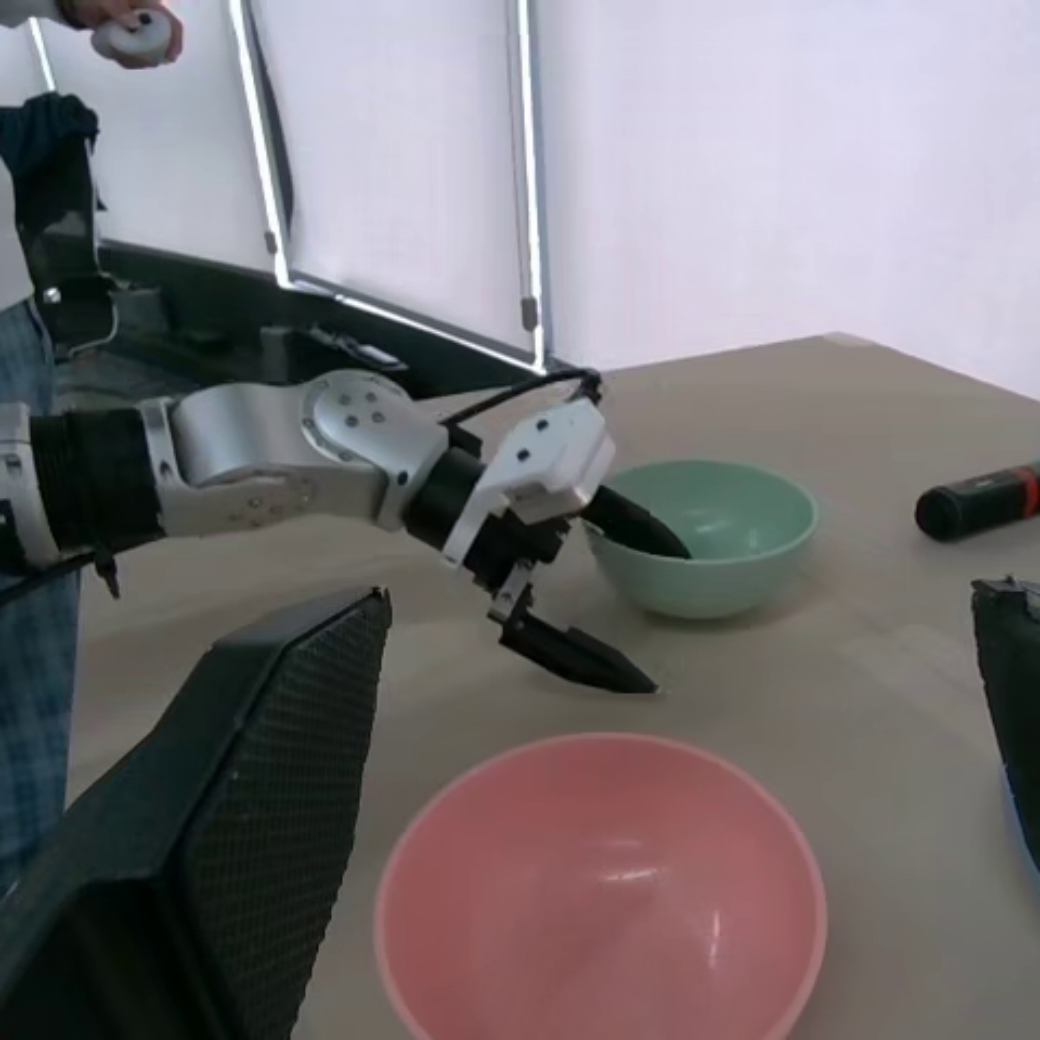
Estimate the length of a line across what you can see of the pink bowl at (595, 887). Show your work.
Real span ≈ 13.5 cm
Edges: (382, 887), (822, 887)
Span in the image = 822 - 382 = 440 px
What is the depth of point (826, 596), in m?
0.48
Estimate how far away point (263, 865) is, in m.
0.07
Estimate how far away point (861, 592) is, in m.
0.48
